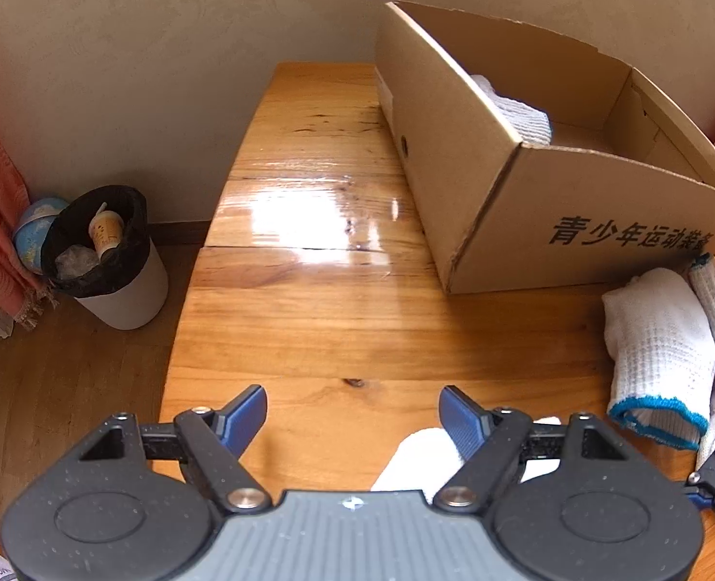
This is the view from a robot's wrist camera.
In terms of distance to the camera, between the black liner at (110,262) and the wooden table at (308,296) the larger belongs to the black liner.
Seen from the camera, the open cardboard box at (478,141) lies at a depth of 0.138 m.
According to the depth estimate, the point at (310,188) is 0.245 m from the camera.
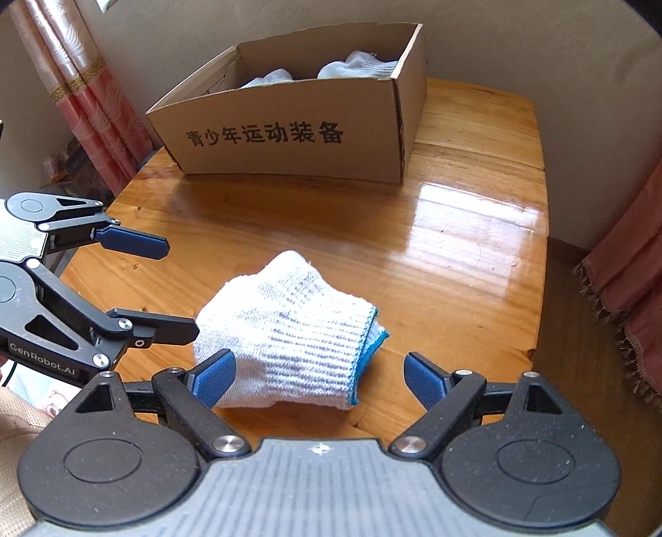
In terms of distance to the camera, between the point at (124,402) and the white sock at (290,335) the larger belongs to the white sock at (290,335).
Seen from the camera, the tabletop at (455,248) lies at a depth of 0.225 m.
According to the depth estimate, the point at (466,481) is 0.038 m from the camera.
